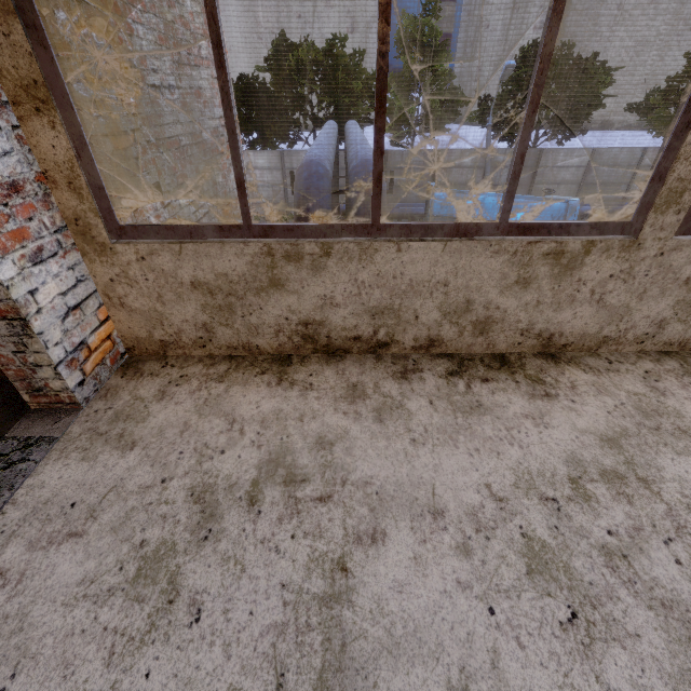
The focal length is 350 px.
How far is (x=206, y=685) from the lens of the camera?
3.51 feet

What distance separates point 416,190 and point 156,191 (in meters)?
20.1

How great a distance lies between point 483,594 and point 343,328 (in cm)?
156

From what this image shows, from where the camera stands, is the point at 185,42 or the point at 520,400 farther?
the point at 185,42

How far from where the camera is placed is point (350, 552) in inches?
54.3

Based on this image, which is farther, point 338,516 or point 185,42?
point 185,42

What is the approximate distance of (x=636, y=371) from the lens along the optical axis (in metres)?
2.26

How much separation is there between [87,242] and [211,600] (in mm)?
1934

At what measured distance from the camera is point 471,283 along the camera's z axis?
6.98 ft

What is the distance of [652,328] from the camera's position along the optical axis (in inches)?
91.9

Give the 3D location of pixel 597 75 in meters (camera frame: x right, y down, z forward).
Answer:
(14.16, -15.19, 19.41)

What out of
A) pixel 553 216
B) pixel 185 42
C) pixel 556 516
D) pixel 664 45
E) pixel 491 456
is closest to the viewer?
pixel 556 516

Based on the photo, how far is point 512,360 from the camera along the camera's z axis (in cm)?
237

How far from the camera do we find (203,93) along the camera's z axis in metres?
3.80

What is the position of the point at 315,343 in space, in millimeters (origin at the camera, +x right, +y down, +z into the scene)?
(-205, -11, 2389)

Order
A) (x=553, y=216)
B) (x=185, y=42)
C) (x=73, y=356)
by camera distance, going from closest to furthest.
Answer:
1. (x=73, y=356)
2. (x=185, y=42)
3. (x=553, y=216)

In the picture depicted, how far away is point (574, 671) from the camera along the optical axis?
1092mm

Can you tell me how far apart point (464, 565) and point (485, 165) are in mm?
22101

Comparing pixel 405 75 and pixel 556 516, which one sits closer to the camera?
pixel 556 516

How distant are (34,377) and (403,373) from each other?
2.11 m

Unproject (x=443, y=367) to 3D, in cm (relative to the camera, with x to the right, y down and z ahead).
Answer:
(65, 15, 231)

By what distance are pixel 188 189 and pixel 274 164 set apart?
61.1ft

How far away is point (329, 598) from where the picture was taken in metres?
1.25
